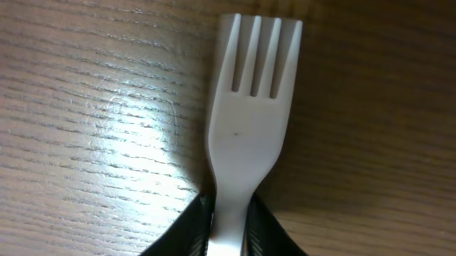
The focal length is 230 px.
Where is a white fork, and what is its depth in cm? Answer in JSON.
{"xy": [252, 88], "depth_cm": 7.6}
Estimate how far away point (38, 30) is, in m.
0.07
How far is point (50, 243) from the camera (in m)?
0.11
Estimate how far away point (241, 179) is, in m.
0.09
